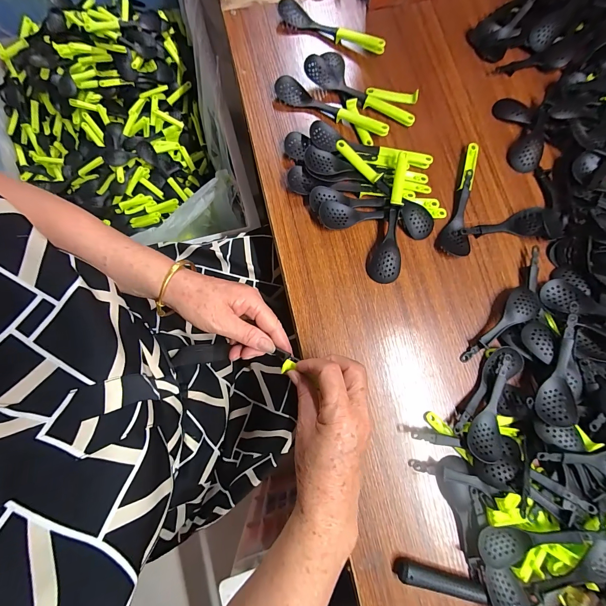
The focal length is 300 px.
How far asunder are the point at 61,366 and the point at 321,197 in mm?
341

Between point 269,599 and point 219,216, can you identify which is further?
point 219,216

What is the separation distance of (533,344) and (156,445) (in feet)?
1.379

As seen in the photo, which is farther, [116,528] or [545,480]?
[545,480]

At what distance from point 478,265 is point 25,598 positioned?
1.636 ft

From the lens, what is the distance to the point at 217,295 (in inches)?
12.25

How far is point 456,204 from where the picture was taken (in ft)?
1.420

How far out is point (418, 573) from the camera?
12.97 inches

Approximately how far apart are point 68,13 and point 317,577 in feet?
4.002

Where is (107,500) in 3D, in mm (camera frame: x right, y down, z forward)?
(-114, 115, 177)

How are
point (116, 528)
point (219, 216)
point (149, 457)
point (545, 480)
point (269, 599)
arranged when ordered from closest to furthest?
point (116, 528) → point (149, 457) → point (269, 599) → point (545, 480) → point (219, 216)

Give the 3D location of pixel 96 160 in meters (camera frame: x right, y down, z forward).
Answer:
(-0.503, -0.348, 0.738)

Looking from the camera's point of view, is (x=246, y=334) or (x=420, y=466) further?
(x=420, y=466)

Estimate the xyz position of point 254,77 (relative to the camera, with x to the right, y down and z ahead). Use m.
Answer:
(-0.074, -0.343, 0.461)

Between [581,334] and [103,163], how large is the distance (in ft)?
3.251

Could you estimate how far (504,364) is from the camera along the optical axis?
15.04 inches

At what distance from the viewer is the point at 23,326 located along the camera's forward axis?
0.586 feet

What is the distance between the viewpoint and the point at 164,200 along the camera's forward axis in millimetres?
774

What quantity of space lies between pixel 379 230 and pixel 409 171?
10.0 centimetres

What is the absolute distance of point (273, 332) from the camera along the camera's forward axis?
336 mm

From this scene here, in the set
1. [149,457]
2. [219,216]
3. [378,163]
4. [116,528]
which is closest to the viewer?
[116,528]

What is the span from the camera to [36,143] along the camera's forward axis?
82.0 centimetres

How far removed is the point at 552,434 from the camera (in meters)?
0.342
